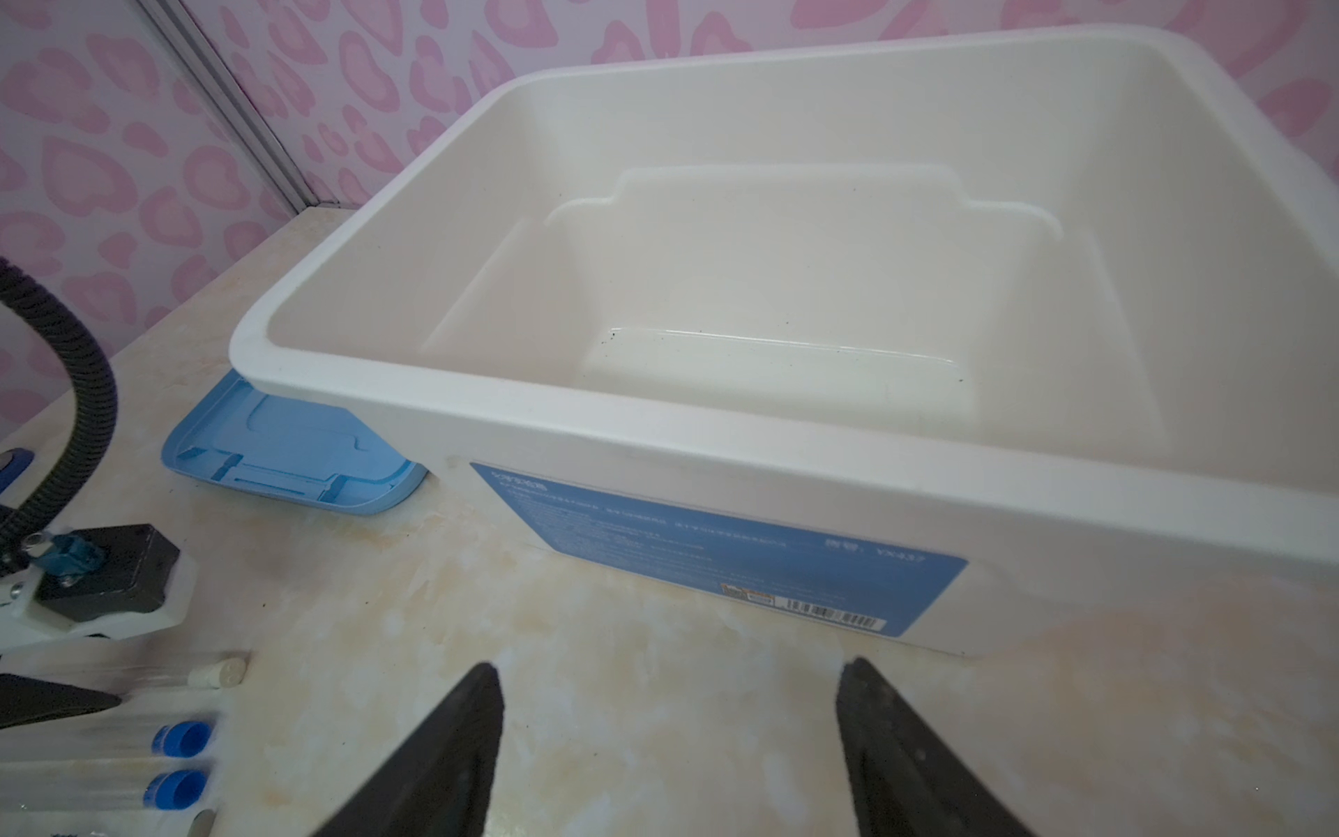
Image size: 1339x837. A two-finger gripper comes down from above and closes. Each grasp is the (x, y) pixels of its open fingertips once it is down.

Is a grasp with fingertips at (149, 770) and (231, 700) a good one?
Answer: Yes

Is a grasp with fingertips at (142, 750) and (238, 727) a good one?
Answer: Yes

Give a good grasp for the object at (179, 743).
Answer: [[138, 774], [242, 707]]

